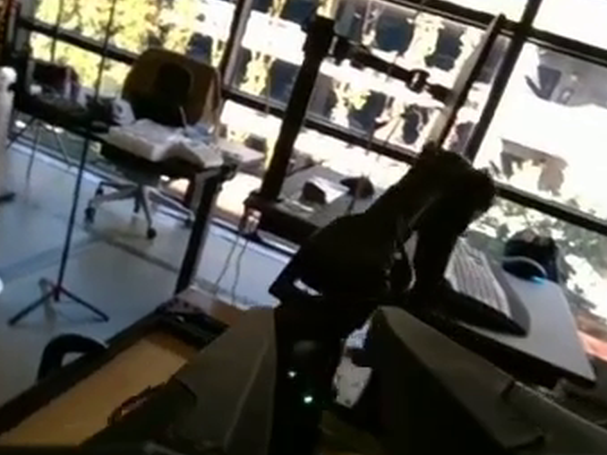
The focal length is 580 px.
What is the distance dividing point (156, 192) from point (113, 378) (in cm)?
299.0

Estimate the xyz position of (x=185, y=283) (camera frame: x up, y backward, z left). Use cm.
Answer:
(-25.6, -258.9, 53.7)

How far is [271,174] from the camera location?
1.26 meters

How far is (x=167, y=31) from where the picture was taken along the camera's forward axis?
370.0 centimetres

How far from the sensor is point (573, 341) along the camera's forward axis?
127.7cm

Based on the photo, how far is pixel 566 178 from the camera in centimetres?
336.8

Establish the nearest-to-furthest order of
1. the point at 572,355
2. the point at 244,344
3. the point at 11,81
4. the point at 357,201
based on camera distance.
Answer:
the point at 244,344 < the point at 572,355 < the point at 357,201 < the point at 11,81

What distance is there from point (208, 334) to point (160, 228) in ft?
8.88

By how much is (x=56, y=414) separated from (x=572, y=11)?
3339mm

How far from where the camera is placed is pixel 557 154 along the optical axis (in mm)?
3365

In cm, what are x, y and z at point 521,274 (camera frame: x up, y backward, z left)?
(-13.2, -163.7, -60.2)

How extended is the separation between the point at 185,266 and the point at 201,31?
178.0 cm

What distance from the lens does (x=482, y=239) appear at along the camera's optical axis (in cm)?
353.7

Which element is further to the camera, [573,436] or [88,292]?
[88,292]

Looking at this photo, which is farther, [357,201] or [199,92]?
[199,92]

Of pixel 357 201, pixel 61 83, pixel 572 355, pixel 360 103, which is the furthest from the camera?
pixel 360 103

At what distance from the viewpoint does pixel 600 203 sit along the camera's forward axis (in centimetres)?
333.9

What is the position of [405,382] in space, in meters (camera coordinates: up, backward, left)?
(-0.023, -0.085, -0.015)

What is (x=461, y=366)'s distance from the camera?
84mm

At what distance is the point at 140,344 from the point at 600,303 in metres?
3.22

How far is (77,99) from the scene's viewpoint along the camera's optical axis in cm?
243.2

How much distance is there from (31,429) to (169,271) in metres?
2.42

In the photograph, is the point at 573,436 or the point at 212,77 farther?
the point at 212,77
